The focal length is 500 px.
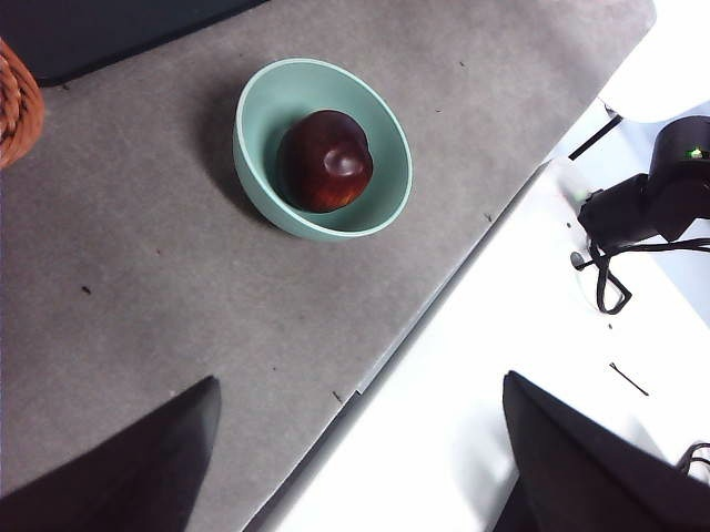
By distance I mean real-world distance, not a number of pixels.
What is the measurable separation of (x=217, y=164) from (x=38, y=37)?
120mm

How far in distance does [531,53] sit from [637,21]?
0.300 meters

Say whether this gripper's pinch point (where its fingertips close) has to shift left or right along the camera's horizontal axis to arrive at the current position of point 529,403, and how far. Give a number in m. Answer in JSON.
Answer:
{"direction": "right", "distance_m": 0.033}

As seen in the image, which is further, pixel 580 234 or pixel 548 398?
pixel 580 234

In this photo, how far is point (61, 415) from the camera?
249 mm

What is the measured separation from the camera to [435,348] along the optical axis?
1.239 ft

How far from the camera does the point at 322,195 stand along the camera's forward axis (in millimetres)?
314

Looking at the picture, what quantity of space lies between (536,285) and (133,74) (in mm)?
358

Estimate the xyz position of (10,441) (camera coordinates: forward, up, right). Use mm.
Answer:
(236, -82, -165)

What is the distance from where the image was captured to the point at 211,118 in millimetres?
338

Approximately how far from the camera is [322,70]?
13.02 inches

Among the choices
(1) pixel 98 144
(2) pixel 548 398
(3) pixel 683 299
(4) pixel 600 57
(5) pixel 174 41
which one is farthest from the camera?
(4) pixel 600 57

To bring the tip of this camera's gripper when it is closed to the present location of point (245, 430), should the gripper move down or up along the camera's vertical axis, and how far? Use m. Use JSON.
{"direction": "down", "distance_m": 0.065}

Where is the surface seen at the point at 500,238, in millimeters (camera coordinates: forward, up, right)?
(450, 25, 123)

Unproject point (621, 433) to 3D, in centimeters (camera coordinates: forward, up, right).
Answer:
(45.7, -15.1, 23.3)

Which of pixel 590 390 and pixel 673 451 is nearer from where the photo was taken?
pixel 590 390

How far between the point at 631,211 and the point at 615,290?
94mm

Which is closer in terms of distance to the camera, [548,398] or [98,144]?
[548,398]

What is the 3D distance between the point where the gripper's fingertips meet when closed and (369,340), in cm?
22.9

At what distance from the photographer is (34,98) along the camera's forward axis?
0.226 meters

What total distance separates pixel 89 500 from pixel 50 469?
20.9 centimetres

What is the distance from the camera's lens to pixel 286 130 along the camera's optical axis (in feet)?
1.156

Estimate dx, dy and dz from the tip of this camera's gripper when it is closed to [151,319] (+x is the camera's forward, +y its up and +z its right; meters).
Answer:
(0.159, 0.000, -0.119)

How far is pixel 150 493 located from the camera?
0.090 metres

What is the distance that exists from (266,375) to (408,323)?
116 mm

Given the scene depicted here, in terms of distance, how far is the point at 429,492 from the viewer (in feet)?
1.115

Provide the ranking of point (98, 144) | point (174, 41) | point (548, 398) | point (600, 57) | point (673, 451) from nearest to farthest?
point (548, 398)
point (98, 144)
point (174, 41)
point (673, 451)
point (600, 57)
